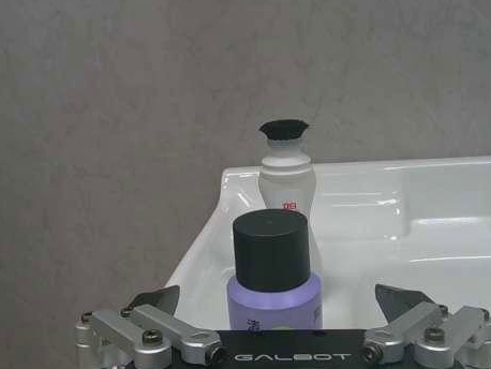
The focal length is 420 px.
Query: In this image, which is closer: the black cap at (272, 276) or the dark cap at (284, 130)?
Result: black cap
